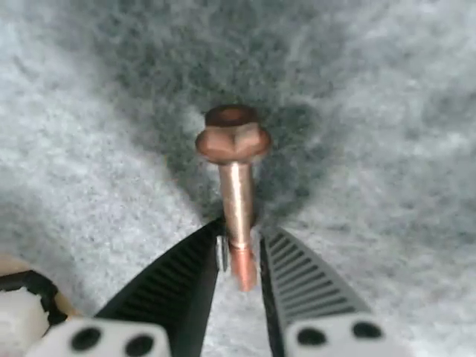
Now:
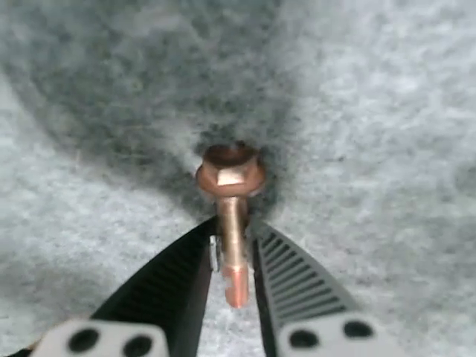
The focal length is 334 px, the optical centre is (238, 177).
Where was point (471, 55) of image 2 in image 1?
out of view
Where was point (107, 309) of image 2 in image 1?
on the gripper
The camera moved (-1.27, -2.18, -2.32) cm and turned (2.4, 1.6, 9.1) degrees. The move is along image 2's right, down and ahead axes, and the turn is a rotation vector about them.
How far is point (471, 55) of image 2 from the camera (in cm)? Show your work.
In image 1: out of view, so can't triangulate
Depth ≈ 8.6 cm
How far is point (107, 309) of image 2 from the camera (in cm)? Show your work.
In image 1: it moves with the camera, so can't triangulate
Depth ≈ 8.5 cm
